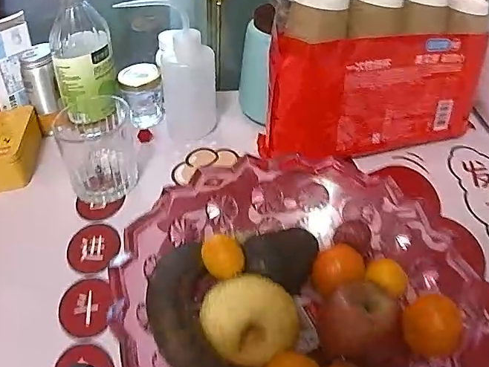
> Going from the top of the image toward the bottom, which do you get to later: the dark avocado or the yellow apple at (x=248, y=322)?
the yellow apple
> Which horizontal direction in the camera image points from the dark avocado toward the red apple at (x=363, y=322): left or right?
right
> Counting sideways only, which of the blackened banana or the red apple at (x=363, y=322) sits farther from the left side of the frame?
the red apple
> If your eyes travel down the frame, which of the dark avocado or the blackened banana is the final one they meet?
the blackened banana
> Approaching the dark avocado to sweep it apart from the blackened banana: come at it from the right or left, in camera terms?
left
